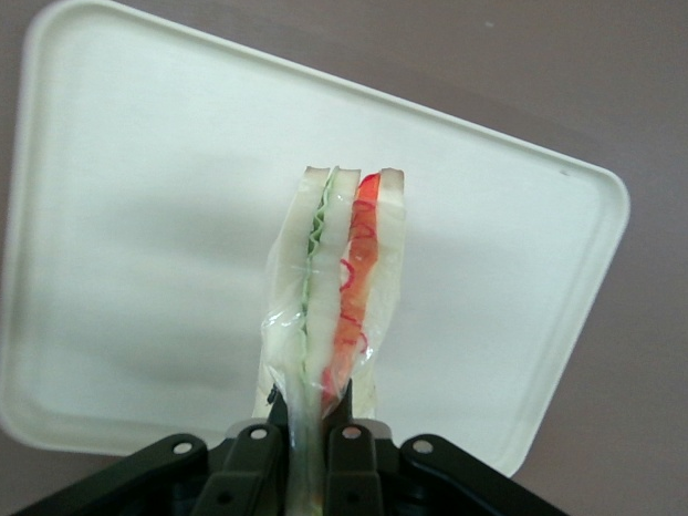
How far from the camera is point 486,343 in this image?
0.316 meters

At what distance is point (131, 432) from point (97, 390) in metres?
0.037

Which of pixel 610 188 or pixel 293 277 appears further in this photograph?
pixel 610 188

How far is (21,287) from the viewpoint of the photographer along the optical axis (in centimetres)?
25.2

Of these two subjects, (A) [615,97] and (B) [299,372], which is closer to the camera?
(B) [299,372]

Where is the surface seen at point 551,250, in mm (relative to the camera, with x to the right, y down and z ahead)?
(149, -5, 304)

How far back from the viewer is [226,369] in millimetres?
287

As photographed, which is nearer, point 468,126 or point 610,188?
point 468,126

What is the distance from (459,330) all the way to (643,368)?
175 millimetres

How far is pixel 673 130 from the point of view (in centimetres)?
29.8

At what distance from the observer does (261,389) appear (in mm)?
151

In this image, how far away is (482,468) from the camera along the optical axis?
100 millimetres

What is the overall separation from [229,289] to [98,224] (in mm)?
83

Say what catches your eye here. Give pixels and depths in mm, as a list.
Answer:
- tray [136, 245]: 257 mm

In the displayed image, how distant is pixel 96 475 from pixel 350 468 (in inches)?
2.28

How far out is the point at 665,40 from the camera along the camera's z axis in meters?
0.280

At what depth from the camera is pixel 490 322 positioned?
1.022 ft

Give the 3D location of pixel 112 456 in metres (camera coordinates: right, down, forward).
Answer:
(-0.158, 0.136, 0.292)
